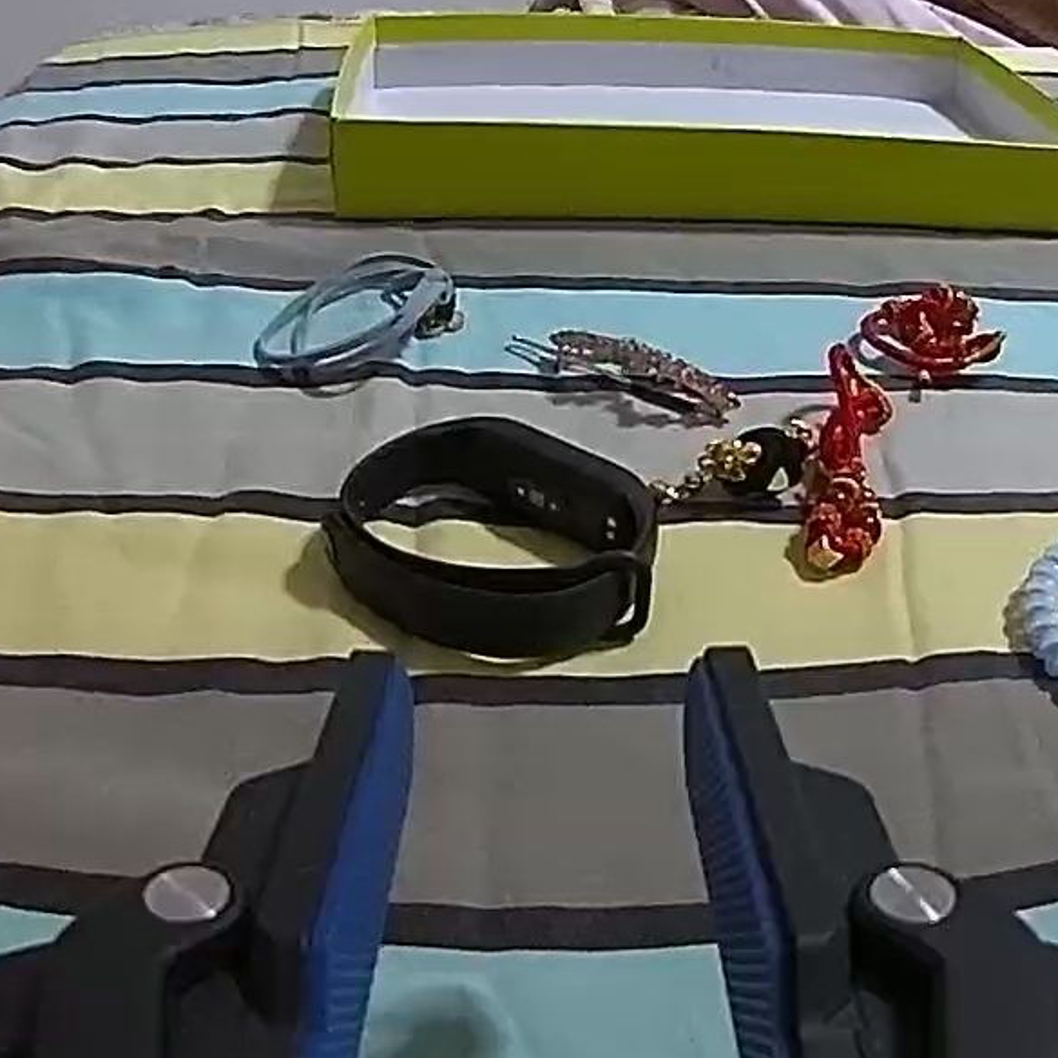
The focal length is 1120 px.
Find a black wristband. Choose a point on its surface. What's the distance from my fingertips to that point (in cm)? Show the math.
Where the fingertips would meet: pixel (540, 684), depth ≈ 13.1 cm
Black wristband: pixel (513, 468), depth ≈ 23.5 cm
Forward = object depth − fingertip depth = 23.5 − 13.1 = 10.4 cm
Right of the fingertips ≈ -0.6 cm
Down from the fingertips ≈ -1.9 cm
Total distance = √(forward² + right² + down²) = √(10.4² + (-0.6)² + (-1.9)²) = 10.6 cm
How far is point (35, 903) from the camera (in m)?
0.147
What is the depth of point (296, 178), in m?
0.391
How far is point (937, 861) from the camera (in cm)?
16.1
